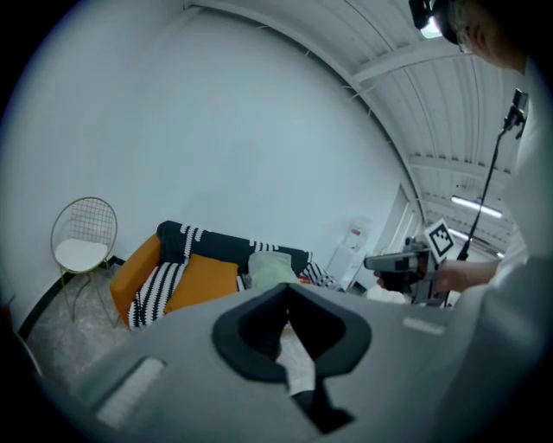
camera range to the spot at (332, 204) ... 1.77 m
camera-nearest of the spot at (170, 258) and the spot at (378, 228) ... The spot at (170, 258)
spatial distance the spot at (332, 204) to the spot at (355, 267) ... 1.11 m
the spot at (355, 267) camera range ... 1.89 m
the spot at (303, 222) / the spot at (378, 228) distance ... 2.10 m
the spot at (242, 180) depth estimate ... 1.23 m
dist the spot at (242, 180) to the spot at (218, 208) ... 0.38 m
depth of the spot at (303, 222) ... 1.68 m
